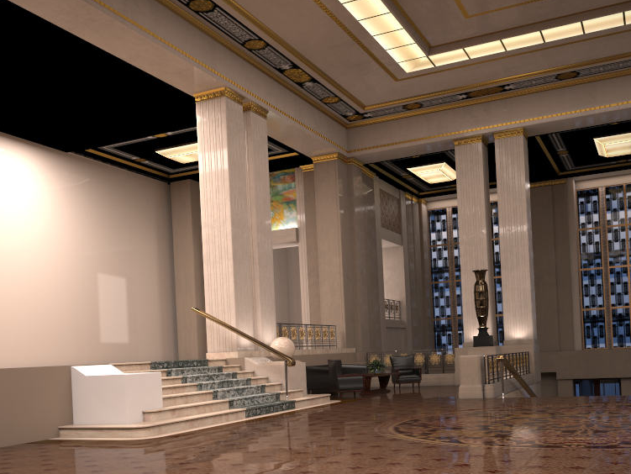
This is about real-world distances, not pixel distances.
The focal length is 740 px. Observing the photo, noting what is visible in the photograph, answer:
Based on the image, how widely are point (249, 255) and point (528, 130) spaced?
27.1 ft

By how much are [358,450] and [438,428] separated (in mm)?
2061

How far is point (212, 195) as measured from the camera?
597 inches

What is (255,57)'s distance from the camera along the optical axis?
53.2 ft

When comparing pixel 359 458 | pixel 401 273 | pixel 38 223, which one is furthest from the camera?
pixel 401 273

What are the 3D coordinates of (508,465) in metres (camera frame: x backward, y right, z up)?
(-5.74, 1.54, -1.80)

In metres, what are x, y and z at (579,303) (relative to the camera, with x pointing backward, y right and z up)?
(-24.49, 8.65, -2.20)

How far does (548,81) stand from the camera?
1865 centimetres

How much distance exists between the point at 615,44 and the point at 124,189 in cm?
1275

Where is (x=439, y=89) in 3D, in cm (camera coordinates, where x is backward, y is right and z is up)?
(-1901, 302, 355)

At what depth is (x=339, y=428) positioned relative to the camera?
9.23 m

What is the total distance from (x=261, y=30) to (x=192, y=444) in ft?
30.4

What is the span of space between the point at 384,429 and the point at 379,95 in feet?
38.6

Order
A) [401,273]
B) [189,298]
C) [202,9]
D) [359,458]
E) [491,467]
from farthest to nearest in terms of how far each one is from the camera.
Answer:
[401,273], [189,298], [202,9], [359,458], [491,467]

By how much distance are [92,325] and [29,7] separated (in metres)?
9.40

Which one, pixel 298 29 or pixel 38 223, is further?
pixel 38 223

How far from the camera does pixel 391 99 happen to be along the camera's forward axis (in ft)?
64.1

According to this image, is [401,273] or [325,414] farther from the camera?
[401,273]

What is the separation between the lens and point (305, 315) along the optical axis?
69.3 feet

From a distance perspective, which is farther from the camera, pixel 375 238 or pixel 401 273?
pixel 401 273

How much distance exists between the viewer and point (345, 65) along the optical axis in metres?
17.1

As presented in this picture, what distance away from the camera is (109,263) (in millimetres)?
19933

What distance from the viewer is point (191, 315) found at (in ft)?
71.7
